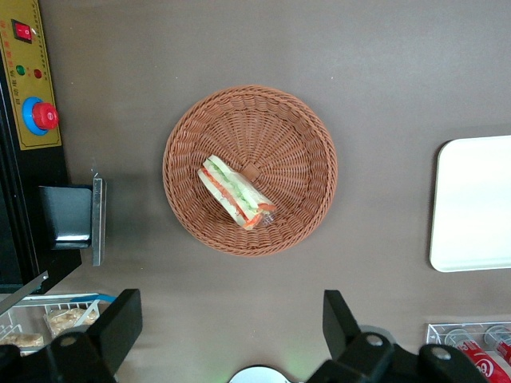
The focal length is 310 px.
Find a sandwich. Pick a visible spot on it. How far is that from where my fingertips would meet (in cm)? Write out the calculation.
Where the fingertips would meet: at (234, 294), depth ≈ 16.3 cm
Sandwich: at (235, 193), depth ≈ 49.9 cm
Forward = object depth - fingertip depth = 49.9 - 16.3 = 33.6 cm
Right of the fingertips ≈ -2.4 cm
Down from the fingertips ≈ -5.6 cm
Total distance = √(forward² + right² + down²) = √(33.6² + (-2.4)² + (-5.6)²) = 34.1 cm
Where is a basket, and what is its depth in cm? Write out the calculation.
Location: (292, 136)
Edges: (162, 171), (337, 171)
Apparent span = 337 - 162 = 175 px
Physical span ≈ 29.4 cm
Depth = focal length · physical span / apparent span = 310 · 29.4 / 175 = 52.1 cm
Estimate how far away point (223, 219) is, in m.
0.590
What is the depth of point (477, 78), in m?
0.530
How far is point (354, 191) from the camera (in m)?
0.586
